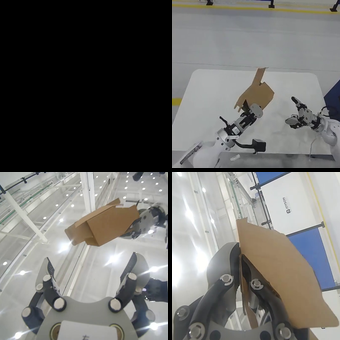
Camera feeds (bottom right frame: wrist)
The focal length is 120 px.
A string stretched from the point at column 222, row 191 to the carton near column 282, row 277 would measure 717 centimetres.
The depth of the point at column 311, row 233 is 302 centimetres.
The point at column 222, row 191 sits 609 centimetres from the camera.
